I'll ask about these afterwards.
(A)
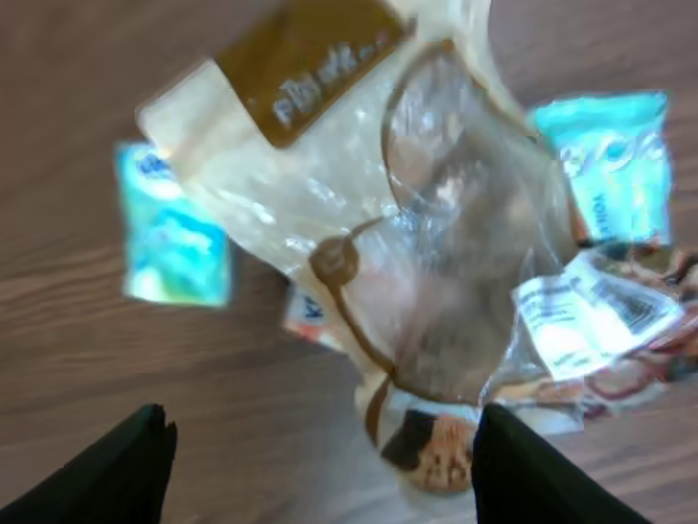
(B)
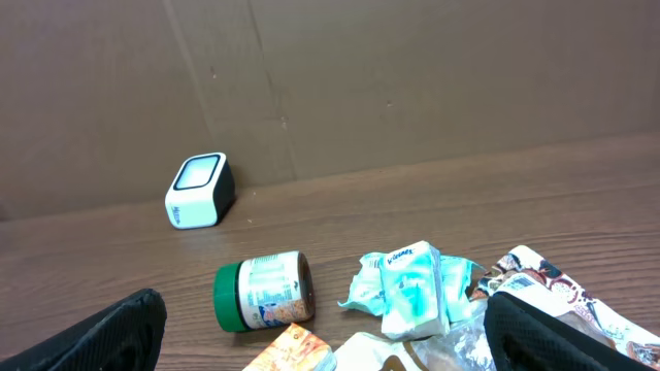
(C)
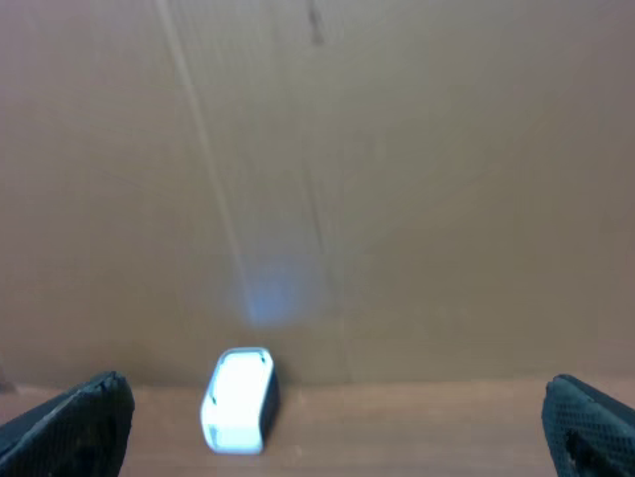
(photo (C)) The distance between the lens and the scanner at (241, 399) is 621 mm.
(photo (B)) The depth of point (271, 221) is 534 mm.
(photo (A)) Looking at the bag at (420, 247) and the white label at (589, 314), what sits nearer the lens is the white label.
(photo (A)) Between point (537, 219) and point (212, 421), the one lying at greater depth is point (212, 421).
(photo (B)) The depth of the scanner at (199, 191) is 543 mm.
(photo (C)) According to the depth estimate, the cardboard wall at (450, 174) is 546 mm from the camera.
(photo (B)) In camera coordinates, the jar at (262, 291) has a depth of 300 mm.
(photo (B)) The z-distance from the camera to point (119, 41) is 588 mm.
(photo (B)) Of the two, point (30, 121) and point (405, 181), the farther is point (30, 121).
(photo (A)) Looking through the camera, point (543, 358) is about 180 mm away.
